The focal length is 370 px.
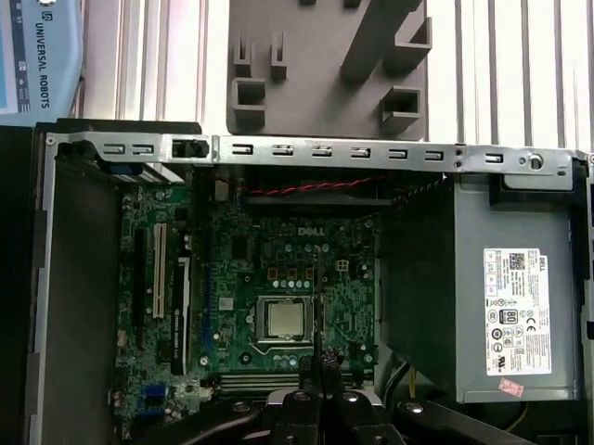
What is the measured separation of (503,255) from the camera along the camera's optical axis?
0.744ft

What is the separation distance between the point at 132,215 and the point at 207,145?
0.606ft

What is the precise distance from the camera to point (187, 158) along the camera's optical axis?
7.85 inches

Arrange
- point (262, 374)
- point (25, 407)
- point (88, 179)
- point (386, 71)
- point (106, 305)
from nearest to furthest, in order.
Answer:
point (25, 407) < point (88, 179) < point (106, 305) < point (262, 374) < point (386, 71)

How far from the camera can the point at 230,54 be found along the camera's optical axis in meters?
0.37

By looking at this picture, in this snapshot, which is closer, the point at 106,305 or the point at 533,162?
the point at 533,162

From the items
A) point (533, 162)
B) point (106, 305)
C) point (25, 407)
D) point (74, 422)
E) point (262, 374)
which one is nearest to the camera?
point (25, 407)

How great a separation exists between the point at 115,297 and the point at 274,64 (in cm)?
26.6

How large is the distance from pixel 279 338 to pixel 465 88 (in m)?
0.33

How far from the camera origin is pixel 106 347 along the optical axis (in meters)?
0.32

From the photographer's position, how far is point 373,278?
36.4 centimetres

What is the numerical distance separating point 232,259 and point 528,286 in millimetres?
241

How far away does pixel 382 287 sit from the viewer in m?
0.36

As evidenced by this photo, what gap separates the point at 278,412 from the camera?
0.11 metres

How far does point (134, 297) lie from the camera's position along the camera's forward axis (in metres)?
0.33

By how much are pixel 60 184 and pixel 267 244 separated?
7.40 inches

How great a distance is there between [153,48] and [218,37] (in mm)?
67

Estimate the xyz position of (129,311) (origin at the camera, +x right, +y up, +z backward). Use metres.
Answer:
(-0.156, -0.079, -0.339)

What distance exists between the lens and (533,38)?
407mm

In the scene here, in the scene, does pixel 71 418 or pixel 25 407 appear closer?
pixel 25 407

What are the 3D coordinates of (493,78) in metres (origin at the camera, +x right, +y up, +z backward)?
(0.216, 0.163, -0.400)

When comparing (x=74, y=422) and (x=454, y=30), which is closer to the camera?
(x=74, y=422)

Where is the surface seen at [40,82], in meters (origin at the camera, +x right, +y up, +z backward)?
(-0.231, 0.129, -0.326)
